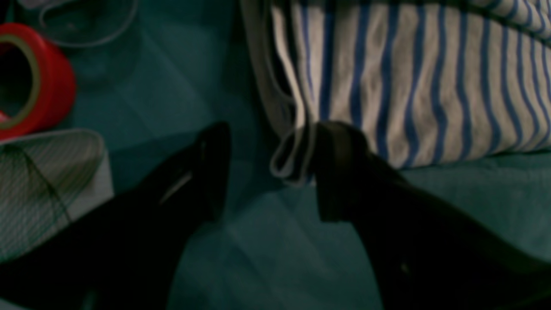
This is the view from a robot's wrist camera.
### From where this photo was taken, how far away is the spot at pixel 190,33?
11.3 centimetres

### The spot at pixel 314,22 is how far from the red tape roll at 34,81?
12.4 centimetres

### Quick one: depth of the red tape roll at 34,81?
9.1 centimetres

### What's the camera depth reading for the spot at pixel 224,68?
11.9 centimetres

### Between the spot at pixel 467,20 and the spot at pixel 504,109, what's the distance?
6.4 centimetres

